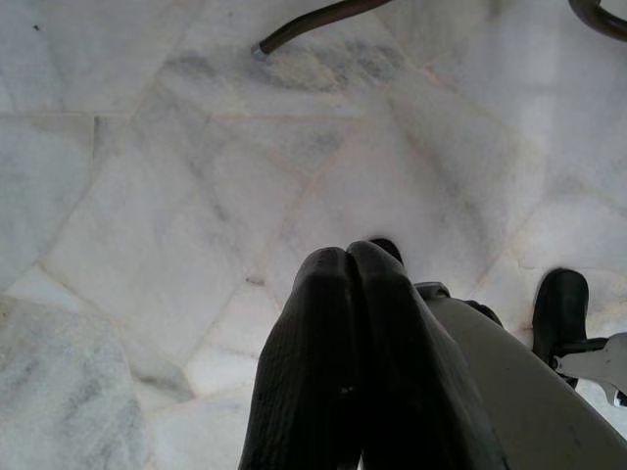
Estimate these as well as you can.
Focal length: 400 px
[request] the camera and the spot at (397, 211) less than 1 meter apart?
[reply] yes
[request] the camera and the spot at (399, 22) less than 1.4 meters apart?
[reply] yes
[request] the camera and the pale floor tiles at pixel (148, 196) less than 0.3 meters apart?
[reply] no
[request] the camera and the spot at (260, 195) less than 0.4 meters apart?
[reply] no
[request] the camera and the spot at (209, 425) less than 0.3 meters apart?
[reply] no
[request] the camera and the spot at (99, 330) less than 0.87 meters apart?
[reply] yes
